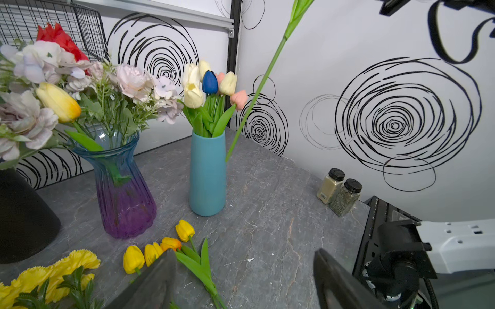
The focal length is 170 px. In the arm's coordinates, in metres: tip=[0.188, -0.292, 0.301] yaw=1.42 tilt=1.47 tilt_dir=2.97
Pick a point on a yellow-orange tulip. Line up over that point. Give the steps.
Yellow-orange tulip: pixel (55, 99)
Going straight down, the gripper lands: below the image
Offset right in the image ≈ -0.239 m
Offset up in the image ≈ 0.165 m
Image right, in the arm's axes = (cos(yaw), sin(yaw)) = (cos(1.42), sin(1.42)) = (0.150, 0.989)
Image up, in the arm's axes = (-sin(yaw), cos(yaw)) = (-0.989, 0.150)
Move = offset right * image right + offset up * image up = -0.239 * (0.150, 0.989) + 0.165 * (-0.989, 0.150) = (-0.199, -0.212) m
Target = tip + move = (0.188, -0.292) + (-0.199, -0.212) = (-0.011, -0.504) m
Length of the move = sqrt((-0.199)^2 + (-0.212)^2) = 0.291 m
Lined up to begin with (within 0.02 m)? 0.291 >= 0.02, so no
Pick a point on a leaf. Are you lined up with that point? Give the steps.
Leaf: pixel (224, 119)
Going straight down, the gripper lands: below the image
Offset right in the image ≈ -0.038 m
Offset up in the image ≈ 0.292 m
Image right, in the arm's axes = (cos(yaw), sin(yaw)) = (cos(1.42), sin(1.42)) = (0.150, 0.989)
Image up, in the arm's axes = (-sin(yaw), cos(yaw)) = (-0.989, 0.150)
Move = offset right * image right + offset up * image up = -0.038 * (0.150, 0.989) + 0.292 * (-0.989, 0.150) = (-0.294, 0.006) m
Target = tip + move = (0.188, -0.292) + (-0.294, 0.006) = (-0.106, -0.286) m
Length of the move = sqrt((-0.294)^2 + 0.006^2) = 0.294 m
Lined up (within 0.02 m)? 0.294 >= 0.02, so no
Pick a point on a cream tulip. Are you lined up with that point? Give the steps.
Cream tulip: pixel (227, 85)
Going straight down, the gripper lands: below the image
Offset right in the image ≈ -0.038 m
Offset up in the image ≈ 0.315 m
Image right, in the arm's axes = (cos(yaw), sin(yaw)) = (cos(1.42), sin(1.42)) = (0.150, 0.989)
Image up, in the arm's axes = (-sin(yaw), cos(yaw)) = (-0.989, 0.150)
Move = offset right * image right + offset up * image up = -0.038 * (0.150, 0.989) + 0.315 * (-0.989, 0.150) = (-0.317, 0.010) m
Target = tip + move = (0.188, -0.292) + (-0.317, 0.010) = (-0.129, -0.282) m
Length of the move = sqrt((-0.317)^2 + 0.010^2) = 0.317 m
Lined up (within 0.02 m)? 0.317 >= 0.02, so no
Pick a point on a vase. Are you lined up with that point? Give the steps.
Vase: pixel (208, 165)
Going straight down, the gripper lands: below the image
Offset right in the image ≈ -0.061 m
Offset up in the image ≈ 0.258 m
Image right, in the arm's axes = (cos(yaw), sin(yaw)) = (cos(1.42), sin(1.42)) = (0.150, 0.989)
Image up, in the arm's axes = (-sin(yaw), cos(yaw)) = (-0.989, 0.150)
Move = offset right * image right + offset up * image up = -0.061 * (0.150, 0.989) + 0.258 * (-0.989, 0.150) = (-0.264, -0.022) m
Target = tip + move = (0.188, -0.292) + (-0.264, -0.022) = (-0.076, -0.314) m
Length of the move = sqrt((-0.264)^2 + (-0.022)^2) = 0.265 m
Lined up (within 0.02 m)? 0.265 >= 0.02, so no
